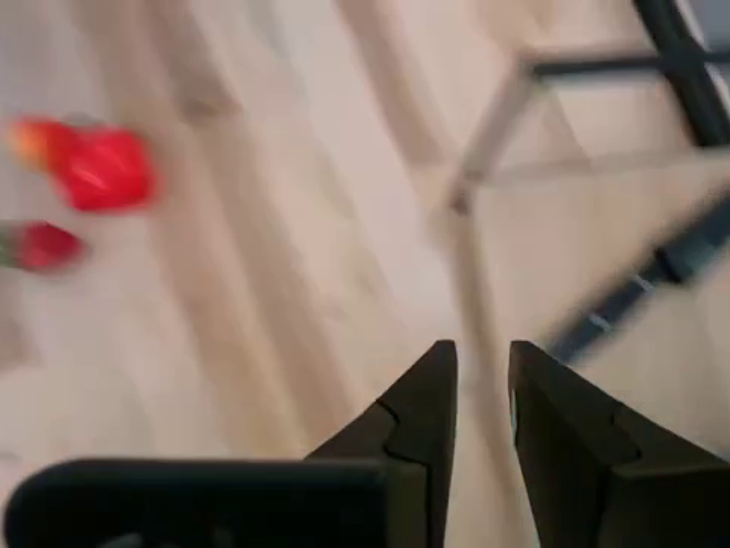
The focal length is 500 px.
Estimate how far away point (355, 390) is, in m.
0.33
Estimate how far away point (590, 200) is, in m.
0.32
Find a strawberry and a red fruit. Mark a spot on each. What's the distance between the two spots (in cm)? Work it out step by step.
Strawberry: pixel (32, 245), depth ≈ 29.3 cm
Red fruit: pixel (104, 174), depth ≈ 30.7 cm
Difference in the image plane ≈ 5.6 cm
Depth difference = 30.7 − 29.3 = 1.4 cm
Straight-line distance = √(difference in the image plane² + depth difference²) = √(5.6² + 1.4²) = 5.8 cm
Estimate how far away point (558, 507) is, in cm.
7.5
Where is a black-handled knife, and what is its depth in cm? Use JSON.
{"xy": [685, 253], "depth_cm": 31.0}
